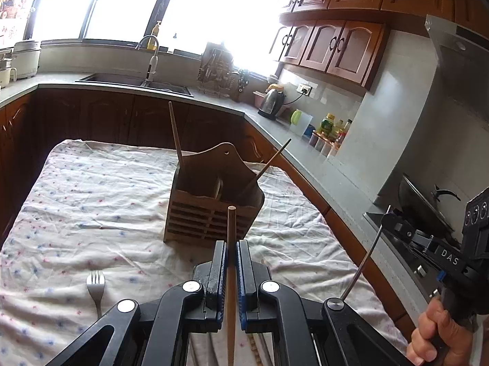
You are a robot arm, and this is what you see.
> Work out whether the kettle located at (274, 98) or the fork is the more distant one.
kettle
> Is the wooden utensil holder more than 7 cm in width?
Yes.
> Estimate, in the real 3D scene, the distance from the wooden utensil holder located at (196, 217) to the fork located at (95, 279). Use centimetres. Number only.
19.2
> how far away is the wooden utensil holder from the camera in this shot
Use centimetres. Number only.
34.1
